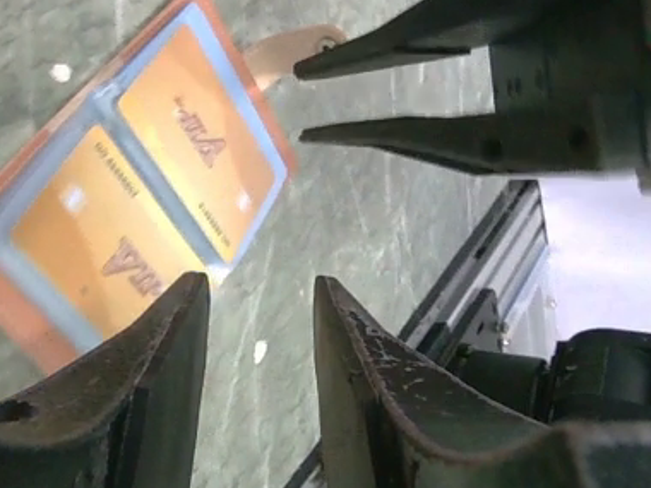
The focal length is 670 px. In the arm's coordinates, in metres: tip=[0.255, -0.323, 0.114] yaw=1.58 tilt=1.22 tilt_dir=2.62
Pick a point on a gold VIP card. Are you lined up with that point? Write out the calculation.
Gold VIP card: pixel (93, 232)
Spot straight below the gripper: (26, 281)
Offset right in the image ≈ 0.023 m
Offset up in the image ≈ 0.017 m
Image right, in the arm's axes = (cos(yaw), sin(yaw)) = (cos(1.58), sin(1.58)) = (-0.009, 1.000)
Image up, in the arm's axes = (-sin(yaw), cos(yaw)) = (-1.000, -0.009)
Move = offset right × image right + offset up × image up = 0.023 × (-0.009, 1.000) + 0.017 × (-1.000, -0.009) = (-0.017, 0.023) m
Goal = tip + move = (0.255, -0.323) + (-0.017, 0.023) = (0.238, -0.300) m
Length of the move = √((-0.017)² + 0.023²) = 0.029 m
Lined up (within 0.02 m)? 0.029 ≥ 0.02, so no
